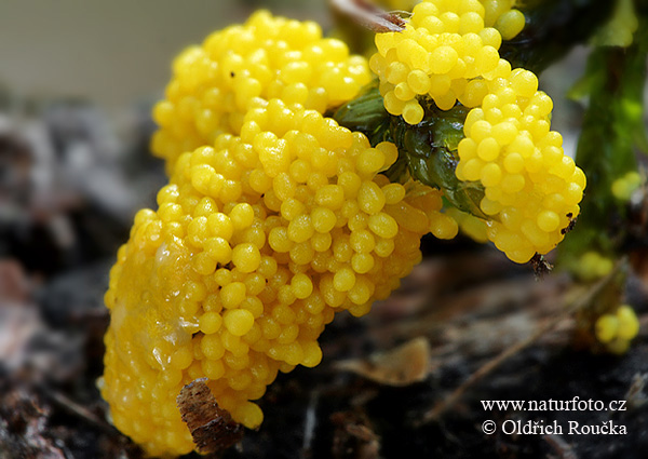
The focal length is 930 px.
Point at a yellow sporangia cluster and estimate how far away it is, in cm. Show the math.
Location: (254, 265)
Edges: (108, 401), (393, 145)
Size in the image = sqrt((393 - 108)**2 + (401 - 145)**2) = 383 px
True size ~ 1.4 cm
Depth = focal length * true size / size in the image = 930 * 1.4 / 383 = 3.4 cm
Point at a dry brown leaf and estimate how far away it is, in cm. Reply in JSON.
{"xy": [394, 364], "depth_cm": 4.4}
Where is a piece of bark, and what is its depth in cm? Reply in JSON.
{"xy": [207, 418], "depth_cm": 3.5}
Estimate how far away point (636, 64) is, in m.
0.04
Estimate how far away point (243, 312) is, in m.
0.03
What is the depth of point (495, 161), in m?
0.03
